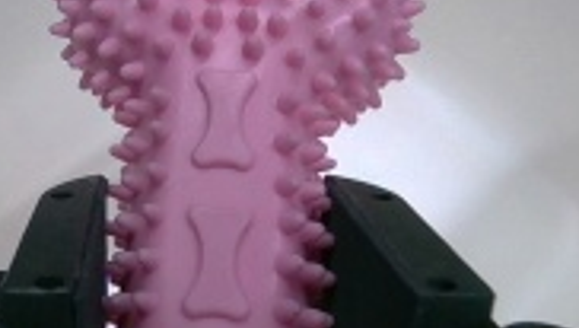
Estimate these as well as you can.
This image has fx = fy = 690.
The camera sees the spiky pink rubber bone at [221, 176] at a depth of 8.5 cm.
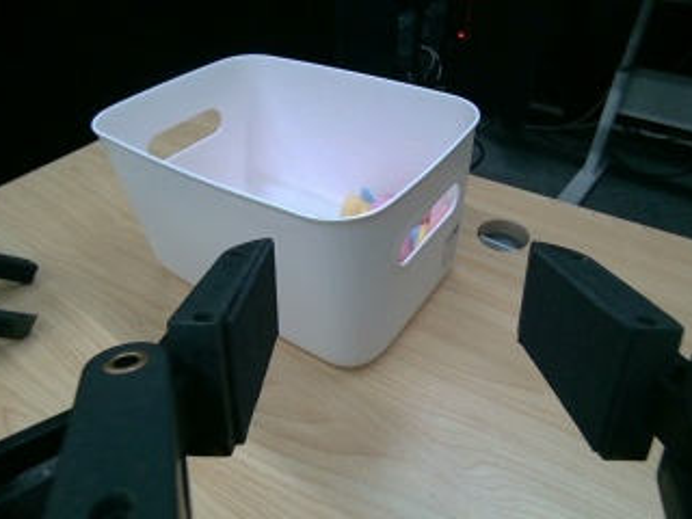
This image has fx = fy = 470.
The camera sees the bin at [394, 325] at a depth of 33.8 cm.
